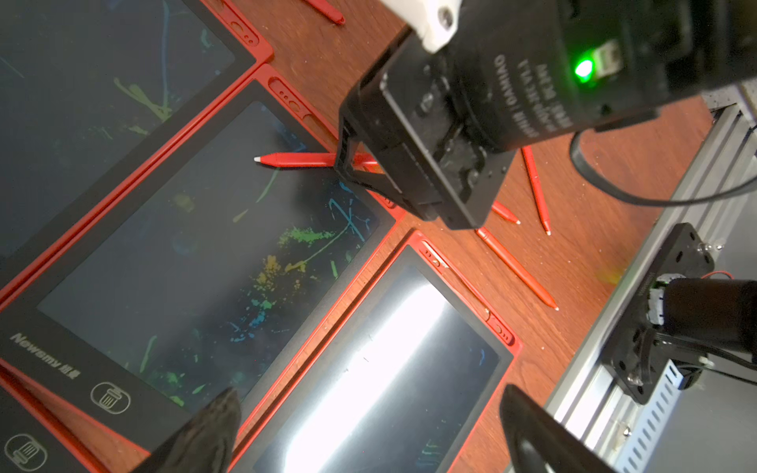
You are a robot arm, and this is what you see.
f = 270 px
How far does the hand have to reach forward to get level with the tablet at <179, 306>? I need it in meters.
0.069 meters
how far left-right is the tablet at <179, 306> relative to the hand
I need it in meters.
left by 0.121 meters
